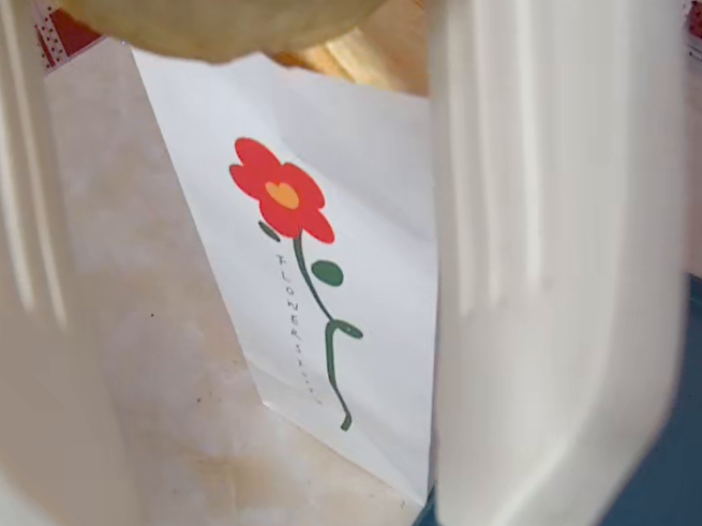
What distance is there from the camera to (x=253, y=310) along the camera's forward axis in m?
0.313

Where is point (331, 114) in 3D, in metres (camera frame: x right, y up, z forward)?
(-0.005, 0.034, 0.185)

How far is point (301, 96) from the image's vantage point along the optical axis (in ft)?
0.617

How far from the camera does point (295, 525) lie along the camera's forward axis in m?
0.368

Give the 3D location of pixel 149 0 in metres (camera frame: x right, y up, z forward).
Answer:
(-0.020, 0.024, 0.074)

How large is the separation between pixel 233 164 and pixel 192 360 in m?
0.220

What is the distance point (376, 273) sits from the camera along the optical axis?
0.229 m

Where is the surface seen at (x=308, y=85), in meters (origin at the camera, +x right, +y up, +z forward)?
(-0.011, 0.040, 0.182)

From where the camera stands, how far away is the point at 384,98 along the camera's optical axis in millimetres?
169

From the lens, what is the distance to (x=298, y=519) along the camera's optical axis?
37.0 centimetres

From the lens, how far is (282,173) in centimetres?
22.1

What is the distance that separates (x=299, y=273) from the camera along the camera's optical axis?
0.262 meters

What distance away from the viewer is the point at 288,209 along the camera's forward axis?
234 millimetres
